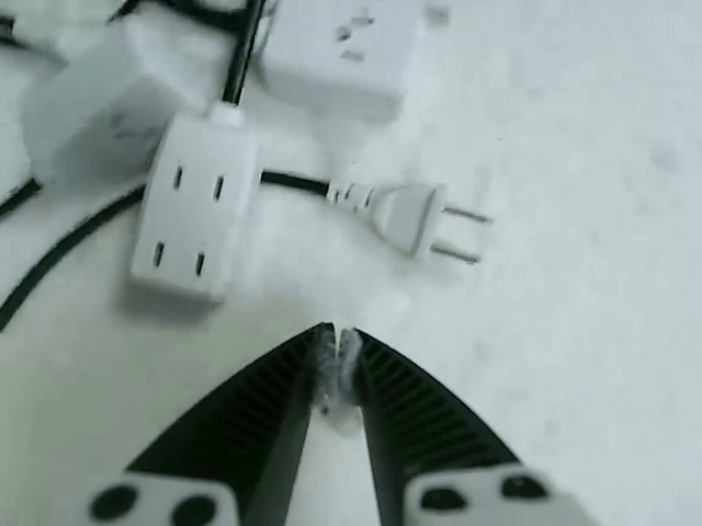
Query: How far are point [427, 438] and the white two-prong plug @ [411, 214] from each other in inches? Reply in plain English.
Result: I'd say 3.4 inches.
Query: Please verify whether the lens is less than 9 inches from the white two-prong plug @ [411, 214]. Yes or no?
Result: yes
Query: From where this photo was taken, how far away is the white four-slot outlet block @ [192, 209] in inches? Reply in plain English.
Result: Maybe 5.8 inches.
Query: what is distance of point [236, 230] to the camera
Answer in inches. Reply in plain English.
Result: Approximately 5.8 inches.
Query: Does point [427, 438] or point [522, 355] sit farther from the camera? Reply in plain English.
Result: Point [522, 355], by depth.
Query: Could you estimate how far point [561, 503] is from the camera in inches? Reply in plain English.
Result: That's 2.9 inches.
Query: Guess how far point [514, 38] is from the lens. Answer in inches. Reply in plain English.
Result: It's roughly 6.8 inches from the lens.
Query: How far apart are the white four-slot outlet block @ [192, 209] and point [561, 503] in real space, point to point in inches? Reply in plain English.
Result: It comes to 4.7 inches.
